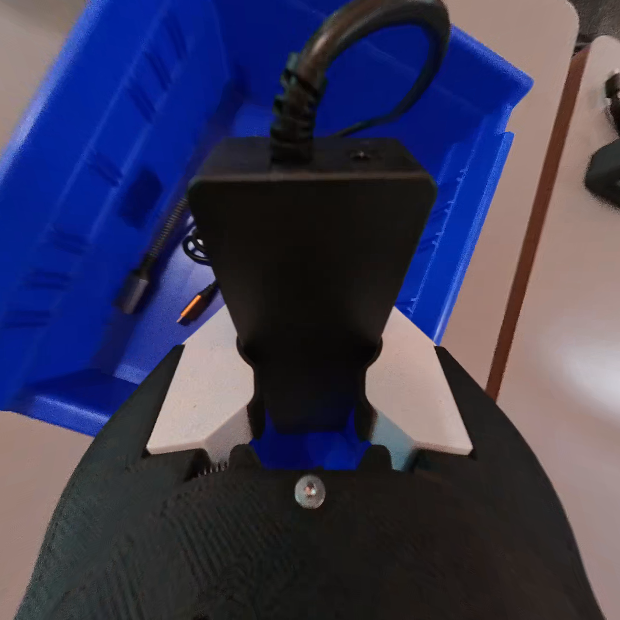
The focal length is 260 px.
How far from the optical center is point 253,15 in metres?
0.169

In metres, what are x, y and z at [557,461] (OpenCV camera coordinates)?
(0.267, 0.163, 0.280)

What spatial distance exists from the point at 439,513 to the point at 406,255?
51 mm

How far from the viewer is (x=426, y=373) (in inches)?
3.14

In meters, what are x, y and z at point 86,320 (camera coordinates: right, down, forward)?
(-0.153, 0.007, 0.178)

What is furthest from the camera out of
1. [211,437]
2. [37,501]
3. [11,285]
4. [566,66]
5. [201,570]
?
[566,66]

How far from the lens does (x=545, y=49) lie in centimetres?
27.8

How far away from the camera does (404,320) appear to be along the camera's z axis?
10.3 centimetres

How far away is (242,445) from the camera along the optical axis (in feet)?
0.198

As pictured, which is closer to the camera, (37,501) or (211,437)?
(211,437)

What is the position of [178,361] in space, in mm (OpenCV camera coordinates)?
(-42, 16, 83)

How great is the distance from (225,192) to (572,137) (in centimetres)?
42.1

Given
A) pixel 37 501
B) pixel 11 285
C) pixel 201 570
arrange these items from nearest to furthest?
1. pixel 201 570
2. pixel 11 285
3. pixel 37 501

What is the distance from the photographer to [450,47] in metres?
0.148

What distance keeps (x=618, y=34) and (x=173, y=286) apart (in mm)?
2237

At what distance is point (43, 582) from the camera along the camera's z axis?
0.042 m

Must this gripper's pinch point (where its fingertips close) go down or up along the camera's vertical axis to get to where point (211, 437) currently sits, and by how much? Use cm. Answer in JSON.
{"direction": "down", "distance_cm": 4.5}

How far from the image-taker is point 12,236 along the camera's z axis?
4.63 inches

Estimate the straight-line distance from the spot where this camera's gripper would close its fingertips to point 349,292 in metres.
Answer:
0.087

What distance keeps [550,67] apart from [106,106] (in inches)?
16.52

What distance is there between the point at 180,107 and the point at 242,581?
24.6 centimetres

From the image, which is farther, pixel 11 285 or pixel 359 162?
pixel 11 285

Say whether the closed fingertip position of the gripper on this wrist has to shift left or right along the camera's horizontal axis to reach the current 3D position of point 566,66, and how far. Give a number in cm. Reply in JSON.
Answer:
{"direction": "right", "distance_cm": 27.7}

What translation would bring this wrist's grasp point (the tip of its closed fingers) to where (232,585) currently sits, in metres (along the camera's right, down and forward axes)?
(-0.012, 0.056, -0.114)

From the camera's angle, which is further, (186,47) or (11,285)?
(186,47)

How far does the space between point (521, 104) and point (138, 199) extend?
0.376m

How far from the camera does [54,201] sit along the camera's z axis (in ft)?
0.423
